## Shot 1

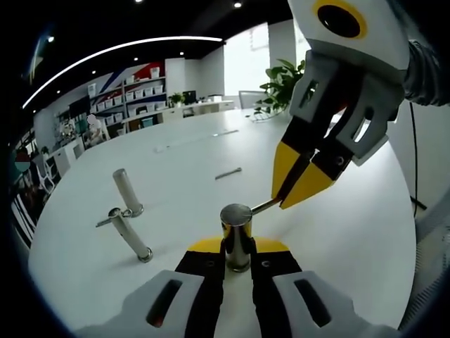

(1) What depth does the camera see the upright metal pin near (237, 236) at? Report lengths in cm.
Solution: About 8.8 cm.
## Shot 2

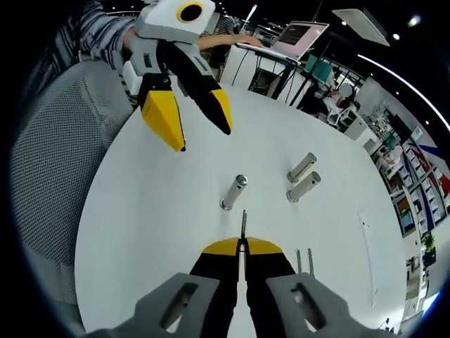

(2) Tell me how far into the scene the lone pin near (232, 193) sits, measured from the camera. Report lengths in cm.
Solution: Its depth is about 16.6 cm.
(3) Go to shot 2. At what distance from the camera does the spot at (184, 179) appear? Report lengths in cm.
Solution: About 20.1 cm from the camera.
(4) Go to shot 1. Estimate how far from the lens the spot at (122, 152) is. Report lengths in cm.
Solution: Its depth is about 41.9 cm.
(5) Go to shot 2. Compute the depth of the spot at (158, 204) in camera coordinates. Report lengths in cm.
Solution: Its depth is about 16.8 cm.
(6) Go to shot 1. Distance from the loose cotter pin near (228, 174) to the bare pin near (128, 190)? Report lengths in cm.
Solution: About 16.5 cm, straight-line.
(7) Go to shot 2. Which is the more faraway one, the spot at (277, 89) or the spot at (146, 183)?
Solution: the spot at (277, 89)
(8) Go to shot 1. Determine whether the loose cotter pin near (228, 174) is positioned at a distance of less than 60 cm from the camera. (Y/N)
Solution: Y.
